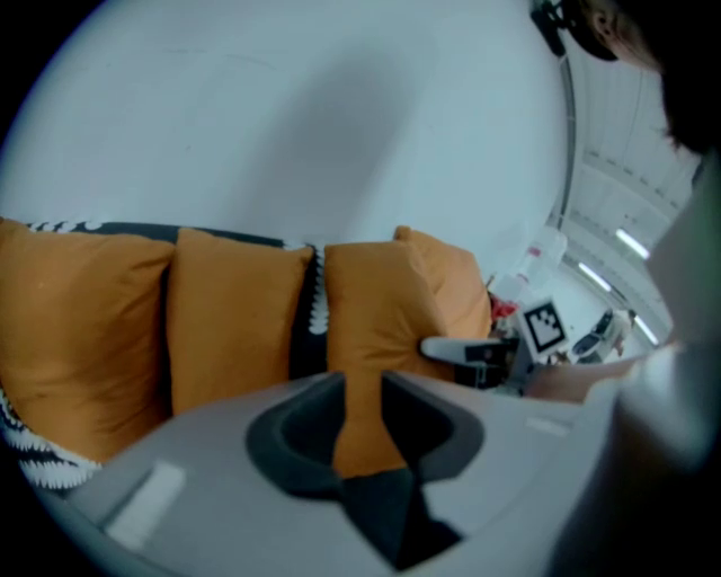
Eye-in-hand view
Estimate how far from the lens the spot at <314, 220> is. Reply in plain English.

That's 0.318 meters.

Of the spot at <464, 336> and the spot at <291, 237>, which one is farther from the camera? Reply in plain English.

That's the spot at <464, 336>.

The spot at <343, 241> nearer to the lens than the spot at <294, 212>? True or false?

False.

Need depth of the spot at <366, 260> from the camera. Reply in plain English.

0.226 meters from the camera.

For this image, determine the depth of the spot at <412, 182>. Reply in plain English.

Estimated at 0.362 meters.

